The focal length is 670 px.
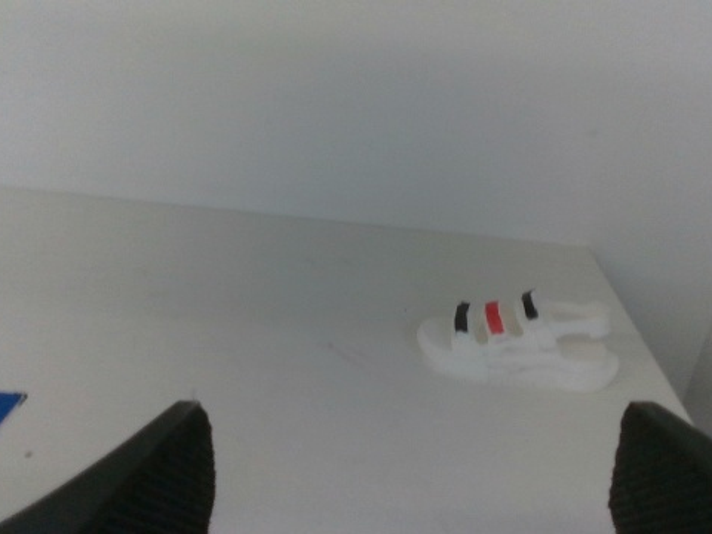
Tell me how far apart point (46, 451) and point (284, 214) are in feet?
1.160

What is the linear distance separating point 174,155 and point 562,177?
36.6 centimetres

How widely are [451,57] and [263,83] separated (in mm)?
169

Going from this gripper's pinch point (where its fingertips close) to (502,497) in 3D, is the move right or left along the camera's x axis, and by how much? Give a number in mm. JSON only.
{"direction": "right", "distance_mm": 63}

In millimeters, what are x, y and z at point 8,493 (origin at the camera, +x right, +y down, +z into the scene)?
(-163, 106, 319)

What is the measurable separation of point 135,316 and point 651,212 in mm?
471

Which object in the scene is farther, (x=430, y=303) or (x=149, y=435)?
(x=430, y=303)

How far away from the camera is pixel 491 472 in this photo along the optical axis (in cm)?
35.3

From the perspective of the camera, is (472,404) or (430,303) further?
(430,303)

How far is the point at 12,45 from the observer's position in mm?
605

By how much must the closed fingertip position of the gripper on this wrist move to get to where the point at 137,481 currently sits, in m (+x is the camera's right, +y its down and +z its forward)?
(-0.039, -0.005, -0.030)

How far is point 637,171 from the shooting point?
61.8cm

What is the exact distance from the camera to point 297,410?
39.1 cm

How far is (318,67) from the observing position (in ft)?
1.952

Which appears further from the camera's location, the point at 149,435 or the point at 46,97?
the point at 46,97

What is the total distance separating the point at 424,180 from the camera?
63.3 cm

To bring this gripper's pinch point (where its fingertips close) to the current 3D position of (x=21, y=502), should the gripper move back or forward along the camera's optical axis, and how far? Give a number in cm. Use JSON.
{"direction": "forward", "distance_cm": 19.5}

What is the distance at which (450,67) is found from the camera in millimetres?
589

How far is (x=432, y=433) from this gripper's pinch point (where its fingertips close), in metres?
0.269

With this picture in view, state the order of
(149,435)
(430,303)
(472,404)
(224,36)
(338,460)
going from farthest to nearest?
(224,36)
(430,303)
(472,404)
(338,460)
(149,435)

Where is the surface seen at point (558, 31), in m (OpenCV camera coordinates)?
(0.173, -0.201, 0.572)

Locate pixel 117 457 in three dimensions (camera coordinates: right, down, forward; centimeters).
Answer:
(-3.3, 2.6, 9.4)

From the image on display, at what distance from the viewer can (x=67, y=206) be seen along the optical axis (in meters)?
0.658

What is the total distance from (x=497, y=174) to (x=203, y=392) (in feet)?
1.172

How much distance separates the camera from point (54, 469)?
1.098 feet

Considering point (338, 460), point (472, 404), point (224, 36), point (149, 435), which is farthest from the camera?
point (224, 36)

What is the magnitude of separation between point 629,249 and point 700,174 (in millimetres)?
93
